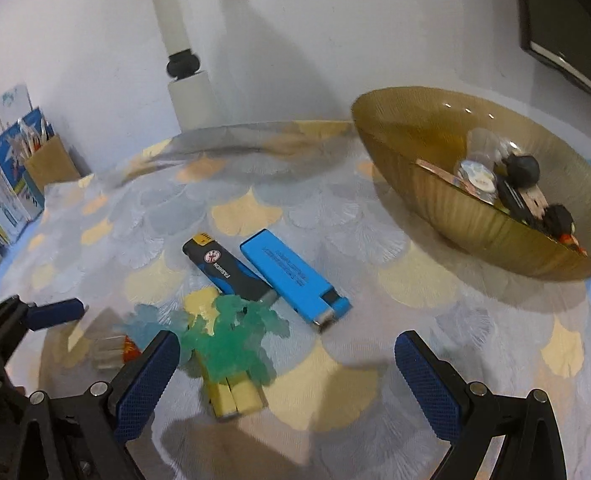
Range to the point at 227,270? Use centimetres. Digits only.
16.1

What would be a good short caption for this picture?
Small items beside a golden bowl

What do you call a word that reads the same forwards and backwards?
A palindrome

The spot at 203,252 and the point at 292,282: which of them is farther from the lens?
spot at 203,252

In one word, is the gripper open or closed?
Open

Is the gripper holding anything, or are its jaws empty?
Its jaws look empty

